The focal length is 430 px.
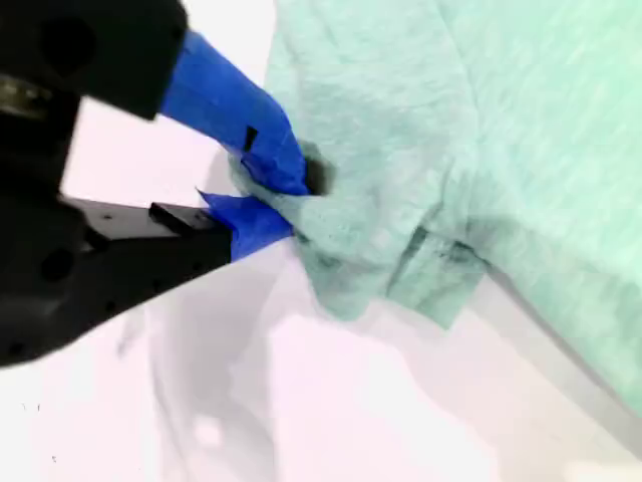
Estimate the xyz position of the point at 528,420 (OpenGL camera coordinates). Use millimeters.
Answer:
(36, -41, -87)

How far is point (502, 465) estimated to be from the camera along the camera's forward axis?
0.09 meters

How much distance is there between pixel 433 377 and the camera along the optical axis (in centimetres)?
9.6

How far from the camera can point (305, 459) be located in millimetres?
116

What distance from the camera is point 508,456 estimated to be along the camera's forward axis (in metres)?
0.09

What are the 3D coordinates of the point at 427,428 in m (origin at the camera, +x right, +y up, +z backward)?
(0.018, -0.047, -0.095)

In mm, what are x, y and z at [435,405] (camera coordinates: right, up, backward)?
(20, -41, -95)

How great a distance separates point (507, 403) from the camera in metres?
0.09

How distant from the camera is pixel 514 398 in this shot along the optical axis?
3.47 inches

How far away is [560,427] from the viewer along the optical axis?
8.4cm

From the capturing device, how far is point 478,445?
9.0 centimetres

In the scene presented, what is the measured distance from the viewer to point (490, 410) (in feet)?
0.29
